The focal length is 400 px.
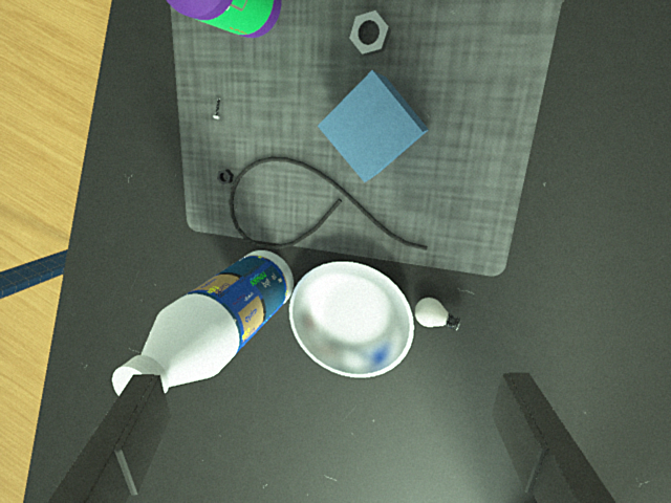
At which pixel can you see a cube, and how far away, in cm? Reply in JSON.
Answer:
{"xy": [372, 126], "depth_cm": 27.4}

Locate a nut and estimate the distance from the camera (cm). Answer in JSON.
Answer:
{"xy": [360, 28], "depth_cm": 29.7}

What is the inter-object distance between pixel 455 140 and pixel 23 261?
214.5cm

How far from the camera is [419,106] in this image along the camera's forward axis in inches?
12.22

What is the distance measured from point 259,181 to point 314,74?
10.6 cm

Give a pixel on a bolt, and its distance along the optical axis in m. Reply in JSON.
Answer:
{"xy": [217, 109], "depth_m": 0.356}

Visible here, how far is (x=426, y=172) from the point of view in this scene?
32.4 centimetres

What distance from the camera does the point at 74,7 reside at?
4.421 feet

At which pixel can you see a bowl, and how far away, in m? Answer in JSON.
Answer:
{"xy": [351, 319], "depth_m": 0.383}

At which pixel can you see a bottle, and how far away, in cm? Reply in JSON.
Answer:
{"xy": [212, 322], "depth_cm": 27.7}

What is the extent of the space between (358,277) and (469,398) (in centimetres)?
15.8

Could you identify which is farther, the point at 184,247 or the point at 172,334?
the point at 184,247

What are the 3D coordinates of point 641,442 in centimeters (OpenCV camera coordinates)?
(26.4, 16.5, 34.3)

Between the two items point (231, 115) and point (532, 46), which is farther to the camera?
point (231, 115)

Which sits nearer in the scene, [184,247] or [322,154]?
[322,154]

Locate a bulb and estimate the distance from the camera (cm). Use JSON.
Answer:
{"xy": [435, 314], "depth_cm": 33.7}

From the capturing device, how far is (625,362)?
326 mm

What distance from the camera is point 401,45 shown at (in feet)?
0.988

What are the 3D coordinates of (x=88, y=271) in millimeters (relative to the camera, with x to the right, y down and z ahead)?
(-294, 24, 473)

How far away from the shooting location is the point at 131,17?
358 millimetres

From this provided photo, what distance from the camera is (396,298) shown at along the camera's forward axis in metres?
0.351

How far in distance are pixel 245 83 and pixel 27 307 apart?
2142 millimetres

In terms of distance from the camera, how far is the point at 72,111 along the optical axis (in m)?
1.482
